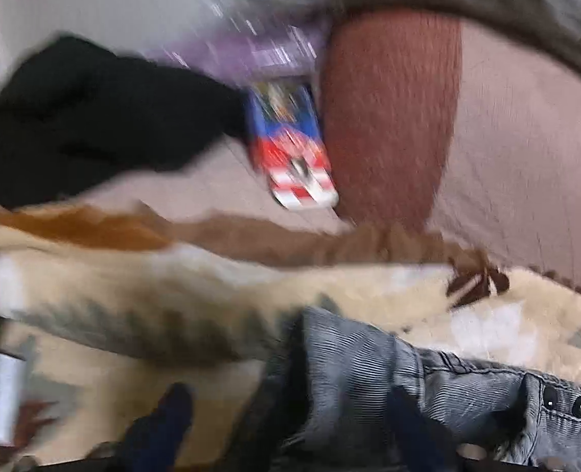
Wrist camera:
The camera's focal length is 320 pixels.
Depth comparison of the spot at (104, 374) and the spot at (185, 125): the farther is the spot at (185, 125).
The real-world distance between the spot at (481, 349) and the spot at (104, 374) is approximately 22.3 cm.
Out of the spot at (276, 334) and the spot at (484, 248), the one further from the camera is the spot at (484, 248).
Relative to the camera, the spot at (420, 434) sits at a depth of 7.5 cm.
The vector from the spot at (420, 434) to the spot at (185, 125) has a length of 23.7 cm.
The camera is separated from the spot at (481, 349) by 15.8 cm.
